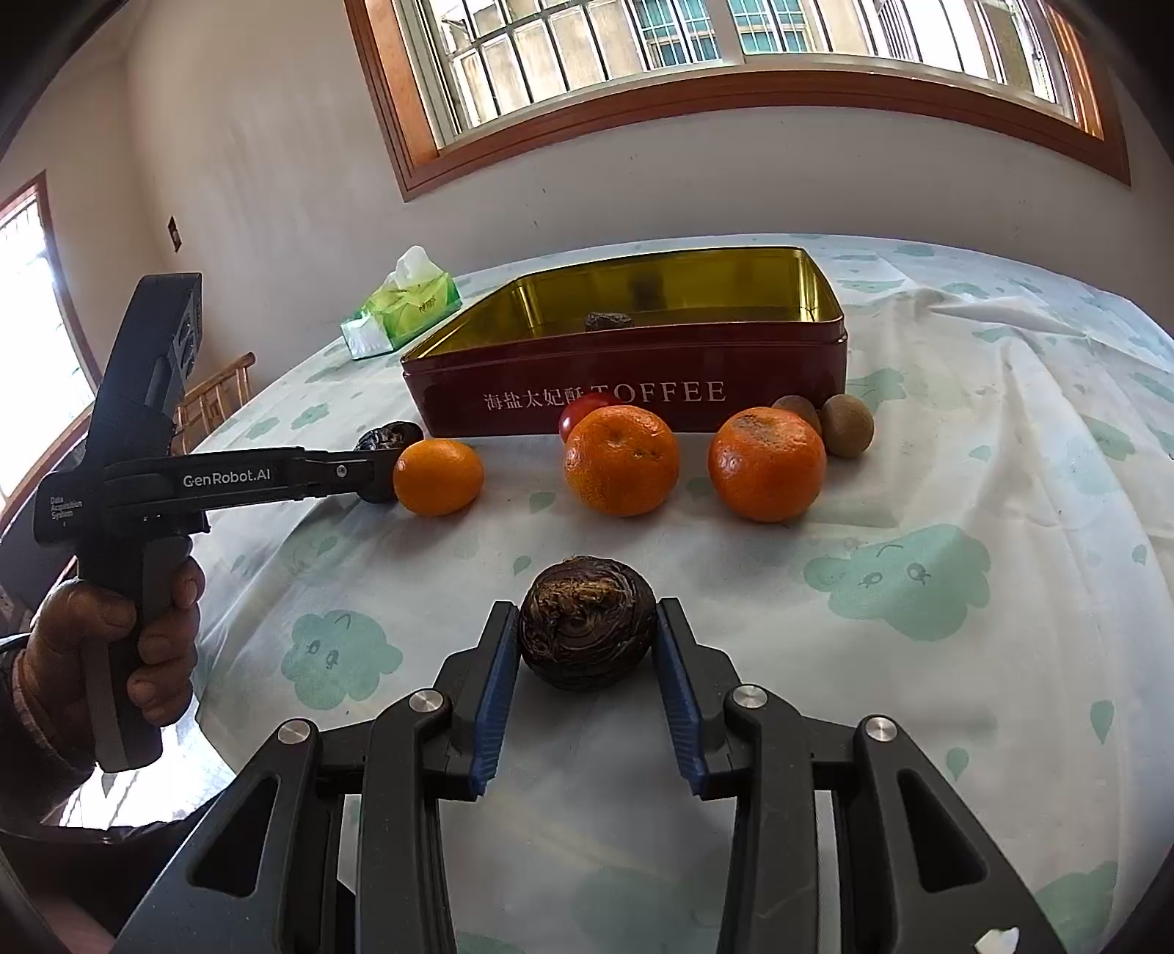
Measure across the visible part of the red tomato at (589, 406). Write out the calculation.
Actual size ≈ 2.7 cm
Edge pixels: (558, 428), (610, 392)
Apparent size = √((610 - 558)² + (428 - 392)²) = 63 px
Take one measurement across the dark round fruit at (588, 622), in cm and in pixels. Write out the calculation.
Actual size ≈ 3.5 cm
Edge pixels: (585, 690), (591, 557)
Apparent size = √((591 - 585)² + (690 - 557)²) = 133 px
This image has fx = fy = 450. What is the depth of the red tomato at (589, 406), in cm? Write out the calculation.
Depth = focal length · actual size / apparent size = 450 · 2.7 / 63 = 19.3 cm
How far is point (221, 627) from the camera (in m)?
0.171
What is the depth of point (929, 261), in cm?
36.0
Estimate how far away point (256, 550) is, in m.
0.221
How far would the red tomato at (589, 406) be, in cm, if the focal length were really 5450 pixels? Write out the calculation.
Depth = focal length · actual size / apparent size = 5450 · 2.7 / 63 = 233.6 cm
